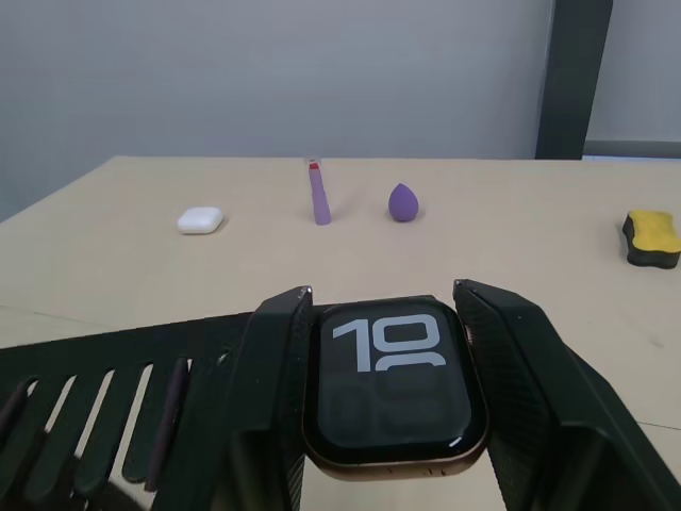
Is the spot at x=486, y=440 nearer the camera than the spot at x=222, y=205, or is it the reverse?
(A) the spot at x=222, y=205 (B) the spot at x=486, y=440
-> (B)
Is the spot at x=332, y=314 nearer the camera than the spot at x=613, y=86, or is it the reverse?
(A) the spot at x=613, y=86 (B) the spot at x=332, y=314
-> (B)
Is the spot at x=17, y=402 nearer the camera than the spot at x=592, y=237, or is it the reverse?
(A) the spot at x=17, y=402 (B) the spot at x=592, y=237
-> (A)
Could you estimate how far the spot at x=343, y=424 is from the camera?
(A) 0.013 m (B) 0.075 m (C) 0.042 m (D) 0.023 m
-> (B)
